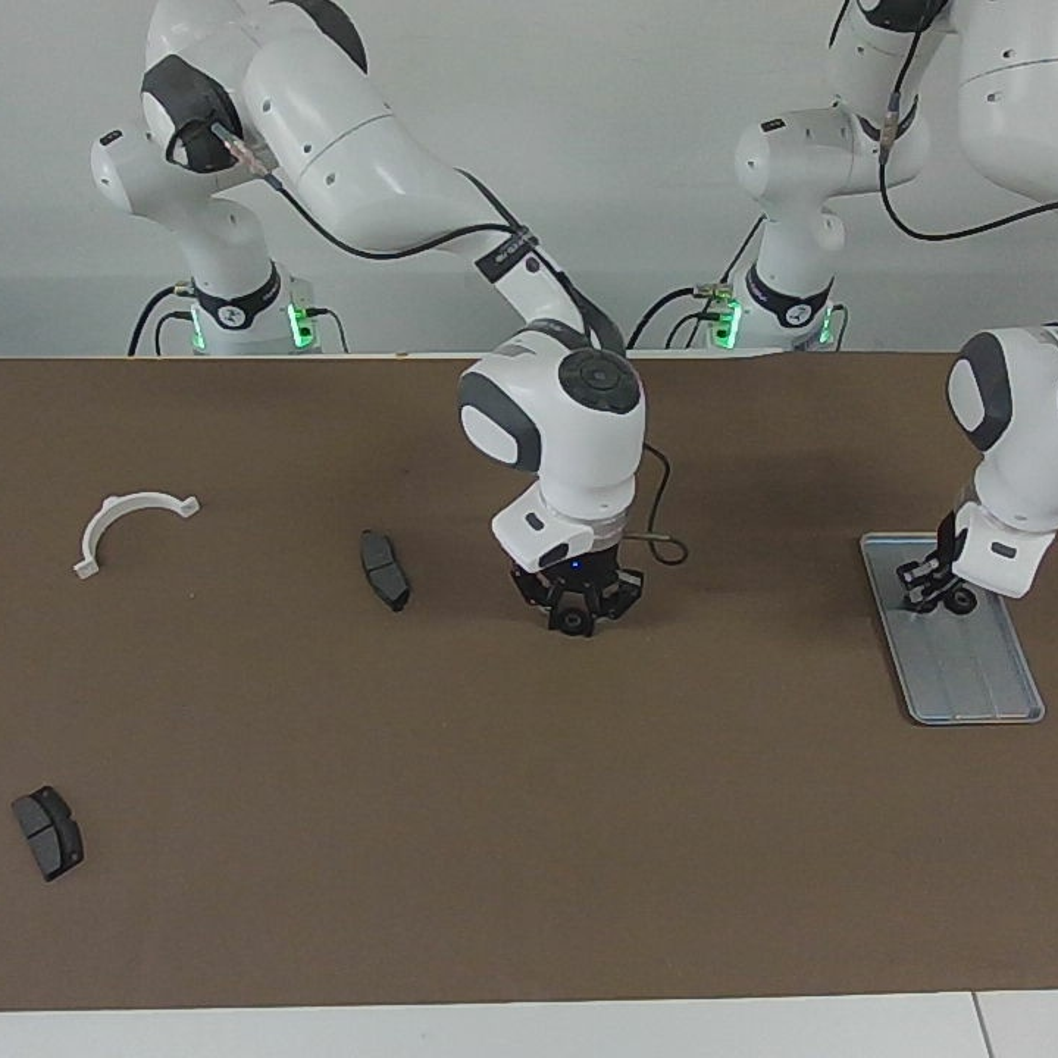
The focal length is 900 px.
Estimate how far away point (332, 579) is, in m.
1.024
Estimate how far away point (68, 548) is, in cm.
103.9
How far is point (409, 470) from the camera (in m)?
1.122
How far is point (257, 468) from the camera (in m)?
1.119
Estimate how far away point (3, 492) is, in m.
1.087
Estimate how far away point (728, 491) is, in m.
1.111
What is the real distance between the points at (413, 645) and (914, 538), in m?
0.595
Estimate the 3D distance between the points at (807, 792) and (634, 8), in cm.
127.2
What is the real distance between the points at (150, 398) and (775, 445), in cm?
81.5
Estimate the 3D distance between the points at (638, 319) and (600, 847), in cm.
87.7
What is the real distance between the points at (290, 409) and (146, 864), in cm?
58.2
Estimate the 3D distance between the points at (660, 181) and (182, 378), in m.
1.023
